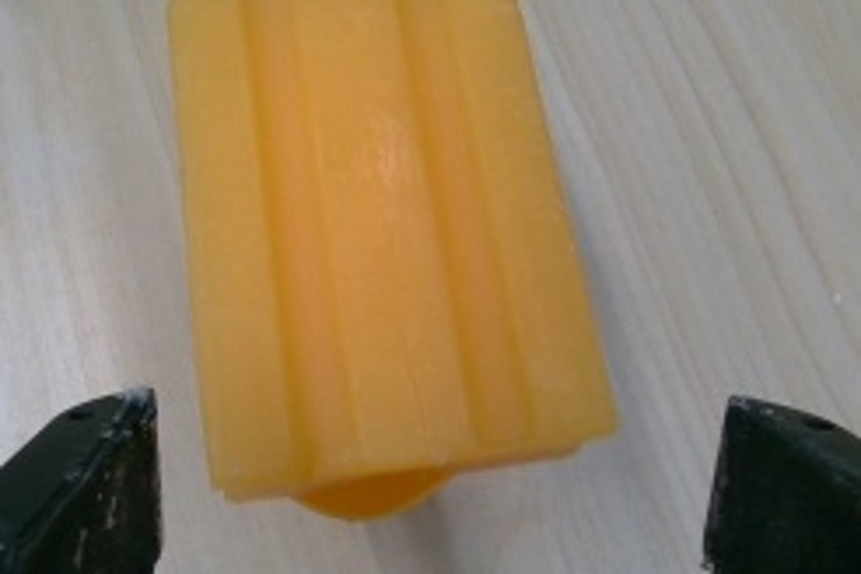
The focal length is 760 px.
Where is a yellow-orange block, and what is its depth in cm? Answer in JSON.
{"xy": [400, 355], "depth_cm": 13.3}
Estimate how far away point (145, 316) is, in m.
0.225
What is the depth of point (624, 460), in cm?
21.8
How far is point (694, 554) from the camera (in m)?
0.212
